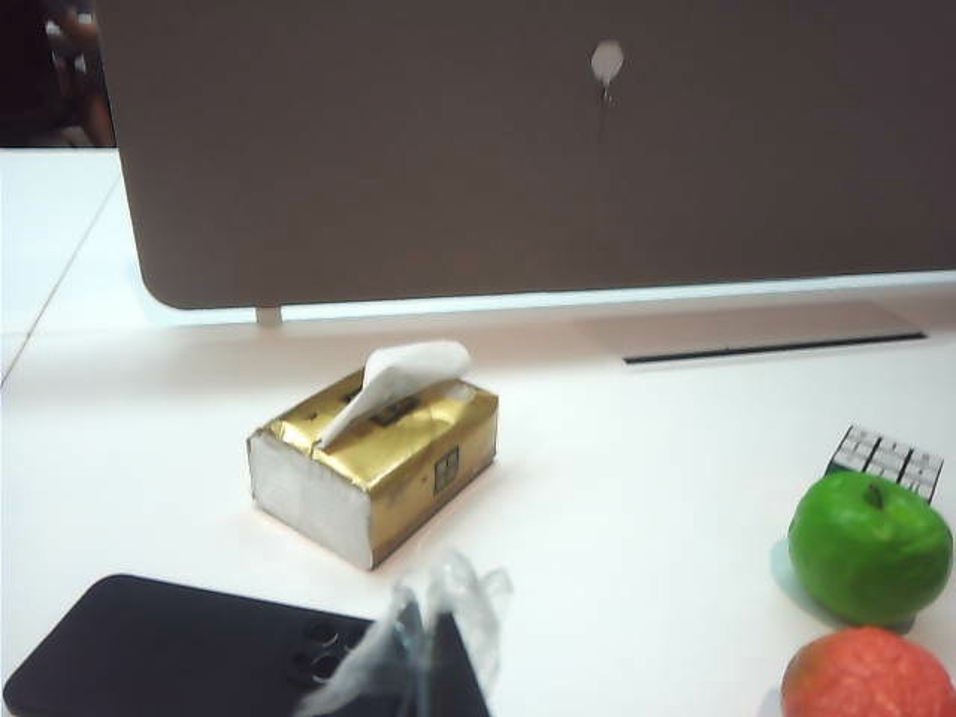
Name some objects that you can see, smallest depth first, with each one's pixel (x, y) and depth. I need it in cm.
1. red fruit: [865, 671]; 27.5 cm
2. black smartphone: [130, 646]; 32.4 cm
3. green apple: [871, 550]; 35.3 cm
4. gold tissue pack: [359, 496]; 36.7 cm
5. gray desk divider panel: [283, 151]; 56.7 cm

